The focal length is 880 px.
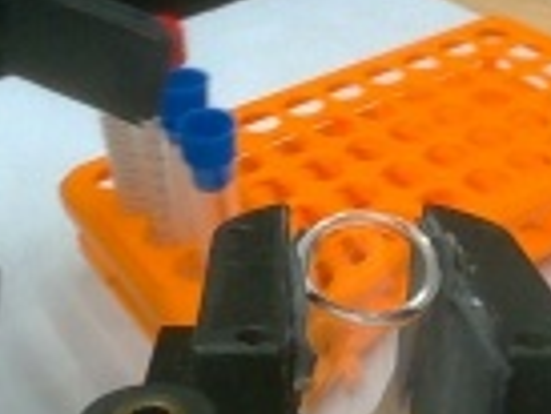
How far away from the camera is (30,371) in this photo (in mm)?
328

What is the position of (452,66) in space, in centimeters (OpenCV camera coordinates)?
(8.2, -6.5, 40.7)

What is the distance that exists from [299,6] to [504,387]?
0.538 m

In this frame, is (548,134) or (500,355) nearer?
(500,355)

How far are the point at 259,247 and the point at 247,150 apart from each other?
278 mm

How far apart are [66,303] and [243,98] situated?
177 mm

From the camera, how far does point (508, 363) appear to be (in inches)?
2.57

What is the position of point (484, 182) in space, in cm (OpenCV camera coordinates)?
(8.0, -0.9, 33.5)

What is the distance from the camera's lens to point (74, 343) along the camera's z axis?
339 millimetres

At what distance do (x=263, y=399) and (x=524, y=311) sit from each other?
23mm

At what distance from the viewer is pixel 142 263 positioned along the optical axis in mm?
301

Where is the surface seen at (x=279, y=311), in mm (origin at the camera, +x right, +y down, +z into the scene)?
(0, 8, 70)

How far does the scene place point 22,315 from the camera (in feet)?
1.157

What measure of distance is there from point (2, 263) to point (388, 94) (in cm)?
18.5

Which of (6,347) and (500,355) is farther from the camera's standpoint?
(6,347)

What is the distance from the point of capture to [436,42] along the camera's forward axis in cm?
42.7

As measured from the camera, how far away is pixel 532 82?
39.7 cm

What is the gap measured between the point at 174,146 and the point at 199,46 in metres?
0.302

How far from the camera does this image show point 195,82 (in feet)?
0.836

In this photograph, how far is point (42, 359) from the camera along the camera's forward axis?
33.3 cm
